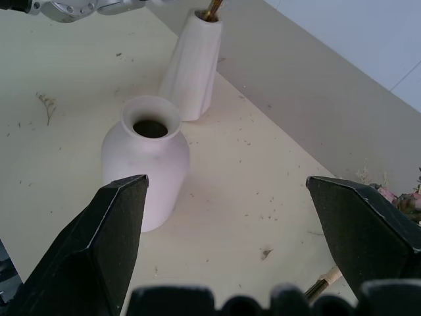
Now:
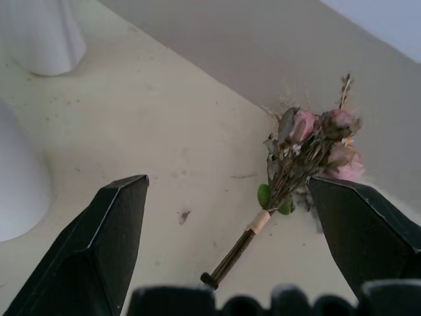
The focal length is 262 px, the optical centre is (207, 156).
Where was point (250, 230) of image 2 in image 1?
[324, 280]
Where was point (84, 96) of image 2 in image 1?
[202, 140]
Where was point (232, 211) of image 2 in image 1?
[306, 261]
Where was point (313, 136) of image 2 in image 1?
hidden
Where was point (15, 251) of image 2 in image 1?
[143, 242]
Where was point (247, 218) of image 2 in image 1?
[321, 270]
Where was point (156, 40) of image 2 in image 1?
[258, 107]
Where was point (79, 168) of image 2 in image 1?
[193, 193]
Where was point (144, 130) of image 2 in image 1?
[242, 176]
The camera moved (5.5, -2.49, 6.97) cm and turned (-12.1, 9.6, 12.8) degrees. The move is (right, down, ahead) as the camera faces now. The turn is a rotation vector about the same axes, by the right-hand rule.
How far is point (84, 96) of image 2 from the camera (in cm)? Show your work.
Match in image 1: (202, 140)
Lens distortion: small
Corrected for the turn = (202, 140) rotated by (12.1, -9.6, -12.8) degrees = (147, 89)
Disparity in x = 147 - 84 = 63 px
Pixels from centre = 147 - 207 = -60 px
Depth = (focal length * move right - pixels from centre * move ahead) / disparity = (262 * 5.5 - (-60) * 6.97) / 63 = (1441 - (-418.2)) / 63 = 1859.2 / 63 = 29.5 cm
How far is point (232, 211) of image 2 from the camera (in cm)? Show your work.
Match in image 1: (306, 261)
Lens distortion: small
Corrected for the turn = (306, 261) rotated by (12.1, -9.6, -12.8) degrees = (268, 181)
Disparity in x = 268 - 232 = 36 px
Pixels from centre = 268 - 207 = 61 px
Depth = (focal length * move right - pixels from centre * move ahead) / disparity = (262 * 5.5 - 61 * 6.97) / 36 = (1441 - 425.17) / 36 = 1015.83 / 36 = 28.2 cm
